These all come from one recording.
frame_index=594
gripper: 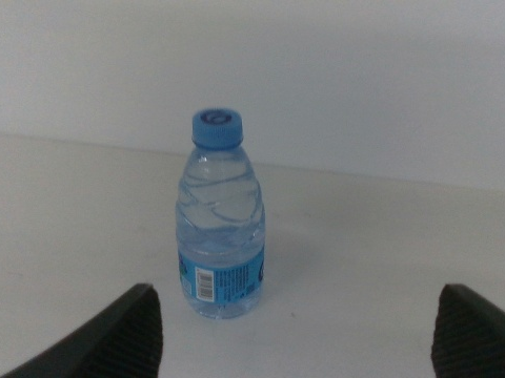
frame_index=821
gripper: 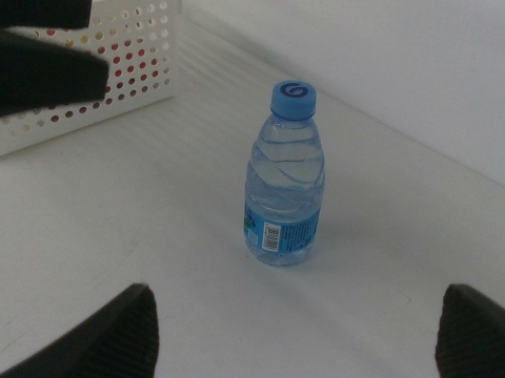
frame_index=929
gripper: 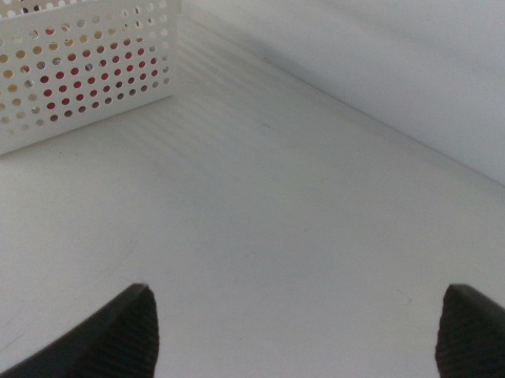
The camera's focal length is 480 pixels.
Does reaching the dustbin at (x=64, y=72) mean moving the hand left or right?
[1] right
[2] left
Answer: 2
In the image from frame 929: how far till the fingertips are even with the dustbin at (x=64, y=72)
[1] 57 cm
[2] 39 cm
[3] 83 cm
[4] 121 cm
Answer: 2
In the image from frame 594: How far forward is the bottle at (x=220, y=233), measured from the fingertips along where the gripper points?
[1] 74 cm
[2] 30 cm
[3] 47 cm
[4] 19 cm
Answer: 4
